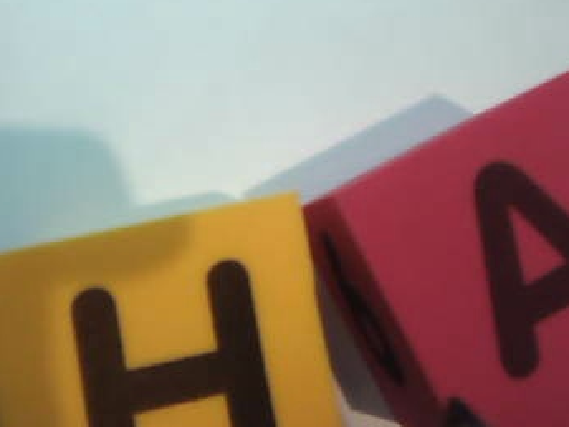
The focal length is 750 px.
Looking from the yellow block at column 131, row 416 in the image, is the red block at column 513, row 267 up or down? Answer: up
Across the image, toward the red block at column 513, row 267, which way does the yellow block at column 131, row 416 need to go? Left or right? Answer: right
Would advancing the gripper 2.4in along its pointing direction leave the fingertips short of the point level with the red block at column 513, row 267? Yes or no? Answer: no
